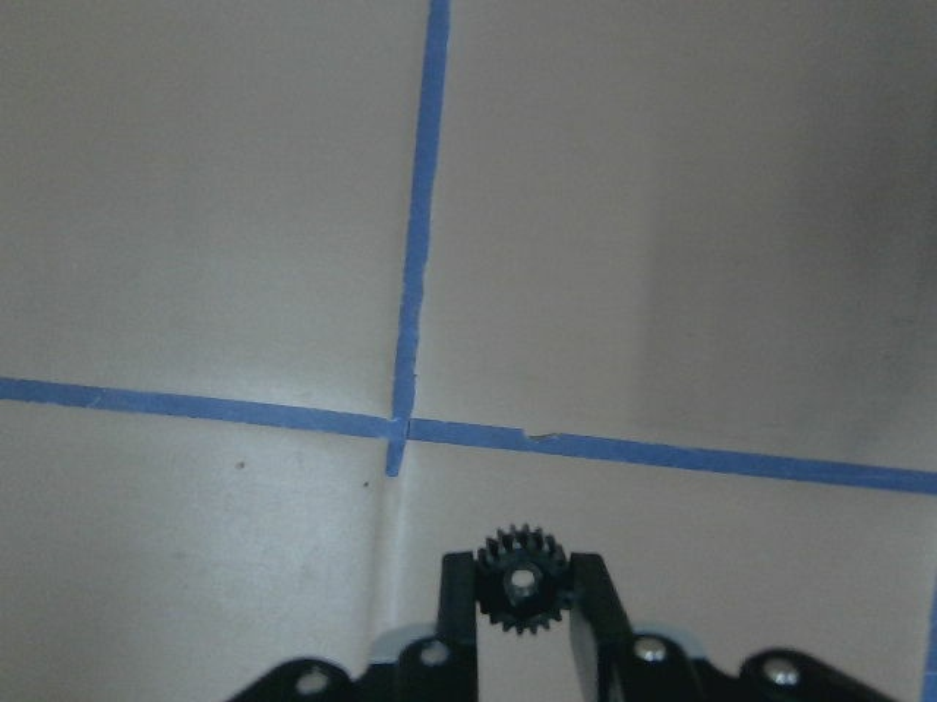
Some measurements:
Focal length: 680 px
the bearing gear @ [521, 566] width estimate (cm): 2.0
